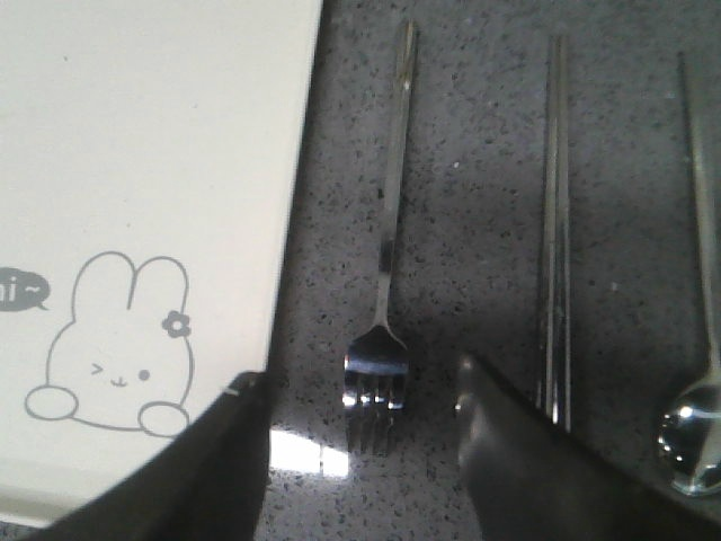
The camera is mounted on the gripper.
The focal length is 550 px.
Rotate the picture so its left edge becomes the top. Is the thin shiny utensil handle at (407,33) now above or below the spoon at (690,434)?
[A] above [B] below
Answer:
A
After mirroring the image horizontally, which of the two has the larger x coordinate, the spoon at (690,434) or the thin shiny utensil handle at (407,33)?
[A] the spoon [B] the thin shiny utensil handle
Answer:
B
